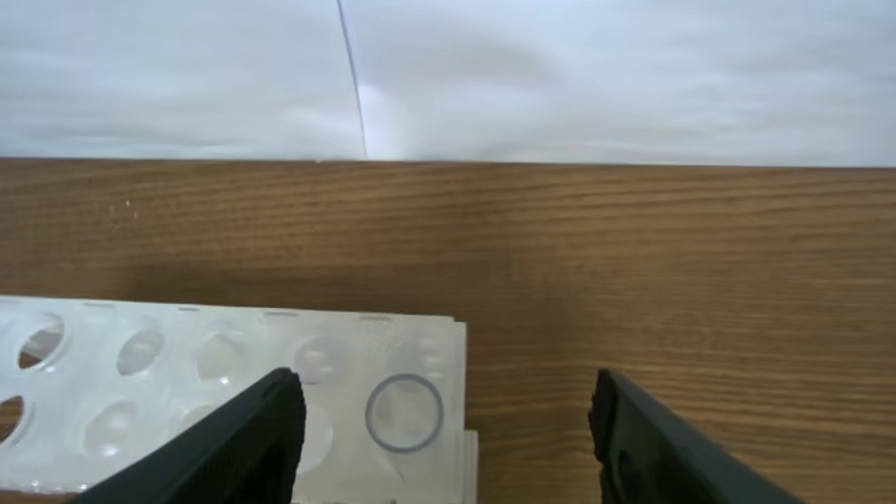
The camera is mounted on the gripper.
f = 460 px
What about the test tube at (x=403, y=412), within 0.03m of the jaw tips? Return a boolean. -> false
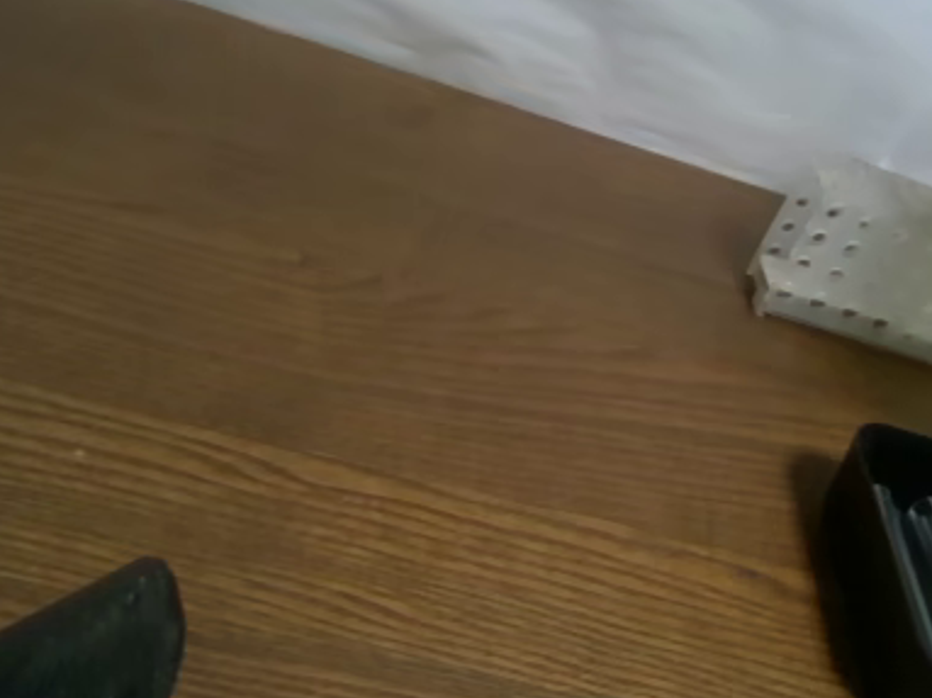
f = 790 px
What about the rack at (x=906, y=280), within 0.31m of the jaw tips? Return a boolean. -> false
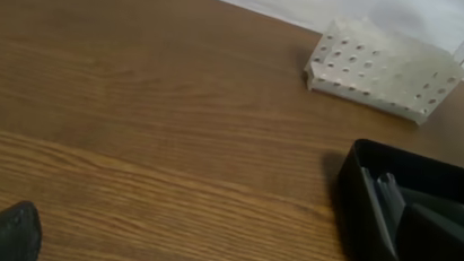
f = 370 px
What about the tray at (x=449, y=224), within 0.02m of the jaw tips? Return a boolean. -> false
